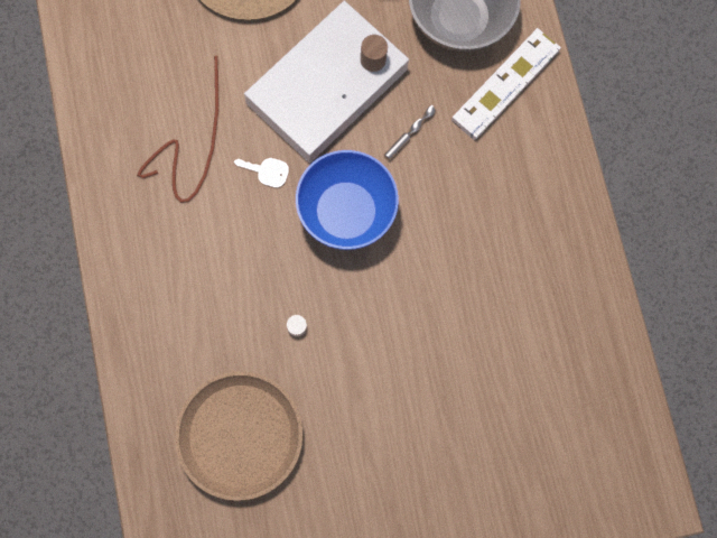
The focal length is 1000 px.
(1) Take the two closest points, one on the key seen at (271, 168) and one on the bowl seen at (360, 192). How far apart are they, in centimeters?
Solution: 3.4 centimetres.
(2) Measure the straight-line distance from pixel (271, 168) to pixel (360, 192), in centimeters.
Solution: 9.3 centimetres.
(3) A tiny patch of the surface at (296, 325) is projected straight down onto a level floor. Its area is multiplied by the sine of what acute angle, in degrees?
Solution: 89°.
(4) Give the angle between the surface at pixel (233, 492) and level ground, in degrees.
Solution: 59°.
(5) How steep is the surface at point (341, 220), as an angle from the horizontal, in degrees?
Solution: 0°.
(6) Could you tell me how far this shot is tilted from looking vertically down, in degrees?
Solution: 13°.
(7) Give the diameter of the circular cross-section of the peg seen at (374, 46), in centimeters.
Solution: 2.7 centimetres.
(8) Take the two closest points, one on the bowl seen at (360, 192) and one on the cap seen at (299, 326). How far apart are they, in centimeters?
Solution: 7.3 centimetres.
